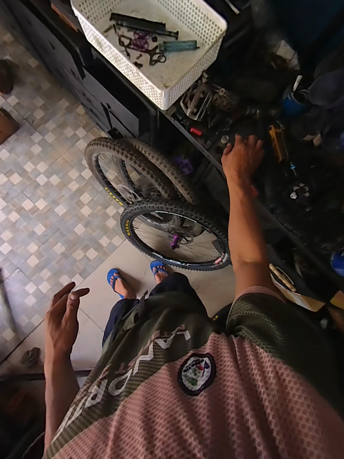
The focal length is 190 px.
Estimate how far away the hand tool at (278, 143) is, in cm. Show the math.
Edges: (273, 125), (281, 162)
Physical size across the line of sight: about 13.0 cm
Size in the image = sqrt((281 - 273)^2 + (162 - 125)^2) = 38 px
Distance from the camera = focal length * physical size / size in the image = 190 * 13.0 / 38 = 65.0 cm
